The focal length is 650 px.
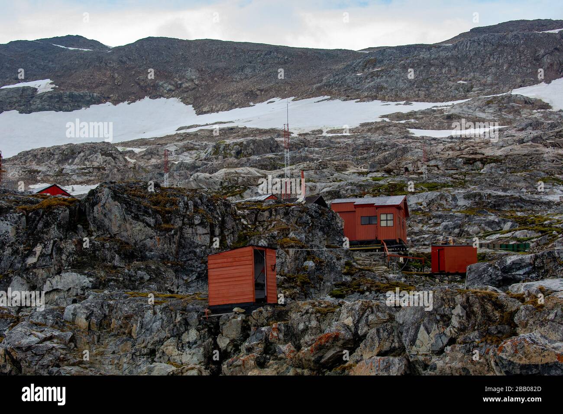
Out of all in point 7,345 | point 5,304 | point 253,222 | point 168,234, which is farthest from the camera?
point 253,222

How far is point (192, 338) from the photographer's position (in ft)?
109

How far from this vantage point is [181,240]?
46.2 metres

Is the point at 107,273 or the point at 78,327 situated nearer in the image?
the point at 78,327

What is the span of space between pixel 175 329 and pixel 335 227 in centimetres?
2188

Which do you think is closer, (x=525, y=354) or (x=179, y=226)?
(x=525, y=354)

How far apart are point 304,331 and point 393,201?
23.4 metres

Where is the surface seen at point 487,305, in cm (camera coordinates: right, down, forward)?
(913, 437, 2870)

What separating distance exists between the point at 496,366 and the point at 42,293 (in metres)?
27.0

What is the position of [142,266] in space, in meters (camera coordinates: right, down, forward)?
(-9.17, 3.92, 42.62)

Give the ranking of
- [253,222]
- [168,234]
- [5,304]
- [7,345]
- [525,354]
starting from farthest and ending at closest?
[253,222] > [168,234] > [5,304] > [7,345] > [525,354]

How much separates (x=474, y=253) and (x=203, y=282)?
18.6m

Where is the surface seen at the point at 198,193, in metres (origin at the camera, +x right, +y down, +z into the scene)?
(-6.57, -1.09, 51.59)

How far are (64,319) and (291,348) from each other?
42.0ft

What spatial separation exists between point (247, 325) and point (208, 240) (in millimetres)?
14448

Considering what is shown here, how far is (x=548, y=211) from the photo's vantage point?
64.8 meters

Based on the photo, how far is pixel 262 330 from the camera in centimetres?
3225

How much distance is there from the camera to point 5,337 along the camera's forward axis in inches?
1268

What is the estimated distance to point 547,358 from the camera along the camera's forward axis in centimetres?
2419

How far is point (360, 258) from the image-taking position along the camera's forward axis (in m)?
49.0

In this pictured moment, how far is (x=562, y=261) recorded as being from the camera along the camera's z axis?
3728cm

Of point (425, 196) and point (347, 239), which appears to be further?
point (425, 196)

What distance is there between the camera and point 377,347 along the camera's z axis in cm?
2880
